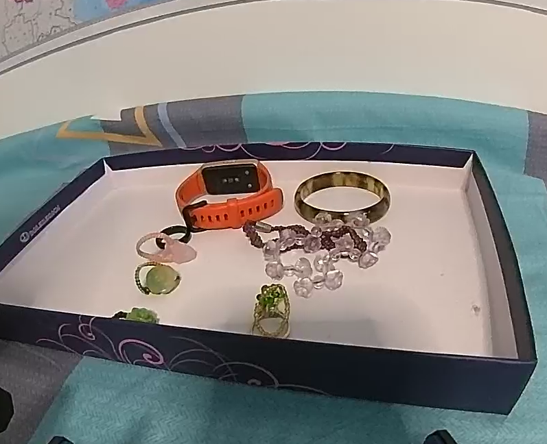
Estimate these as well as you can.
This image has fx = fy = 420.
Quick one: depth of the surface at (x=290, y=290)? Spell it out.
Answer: Twenty-one centimetres.
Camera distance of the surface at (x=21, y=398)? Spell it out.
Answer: Seventeen centimetres.
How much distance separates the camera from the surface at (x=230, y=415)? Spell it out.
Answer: Fifteen centimetres.
